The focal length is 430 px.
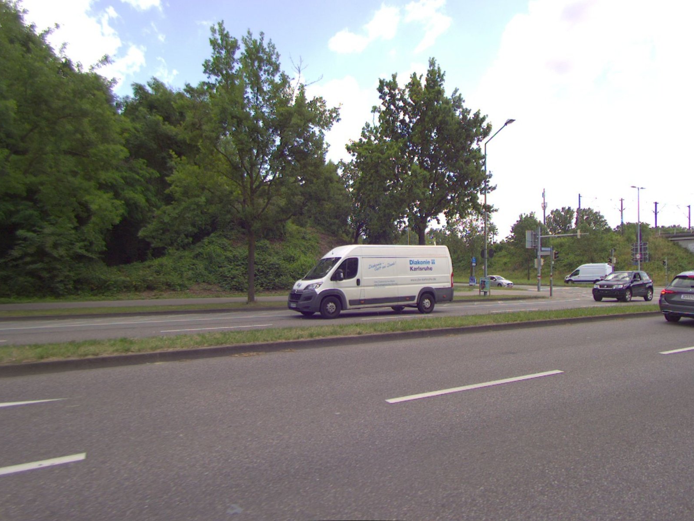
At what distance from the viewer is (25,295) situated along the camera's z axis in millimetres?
19647

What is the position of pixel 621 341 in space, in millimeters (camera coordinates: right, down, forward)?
(5439, 1530, 8277)

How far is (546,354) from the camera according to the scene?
687 cm

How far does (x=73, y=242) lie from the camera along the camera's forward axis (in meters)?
21.8

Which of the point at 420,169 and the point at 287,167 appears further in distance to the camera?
the point at 420,169

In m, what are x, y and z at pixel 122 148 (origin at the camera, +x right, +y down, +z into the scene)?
(-8.07, -3.88, 15.70)

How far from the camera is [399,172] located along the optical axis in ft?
74.4

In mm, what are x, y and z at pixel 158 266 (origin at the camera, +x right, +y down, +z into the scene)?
(-10729, 327, 24781)

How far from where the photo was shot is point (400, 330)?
8566mm

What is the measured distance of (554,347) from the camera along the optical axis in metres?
7.54

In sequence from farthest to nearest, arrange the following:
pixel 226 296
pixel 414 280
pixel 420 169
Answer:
1. pixel 226 296
2. pixel 420 169
3. pixel 414 280

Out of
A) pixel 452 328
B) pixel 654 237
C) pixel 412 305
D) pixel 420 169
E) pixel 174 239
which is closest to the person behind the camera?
pixel 452 328

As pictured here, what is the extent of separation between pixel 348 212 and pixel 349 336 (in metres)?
31.8

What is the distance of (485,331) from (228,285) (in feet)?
61.8

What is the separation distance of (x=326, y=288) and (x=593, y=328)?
25.8 ft

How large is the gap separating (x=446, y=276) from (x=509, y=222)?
5848cm

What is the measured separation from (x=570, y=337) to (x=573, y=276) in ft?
164

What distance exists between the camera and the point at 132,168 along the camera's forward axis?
994 inches

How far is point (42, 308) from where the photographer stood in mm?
15055

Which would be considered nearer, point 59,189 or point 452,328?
point 452,328

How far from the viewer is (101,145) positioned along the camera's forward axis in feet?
51.4

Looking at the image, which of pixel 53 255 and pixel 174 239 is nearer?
pixel 53 255

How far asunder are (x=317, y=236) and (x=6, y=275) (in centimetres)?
2004
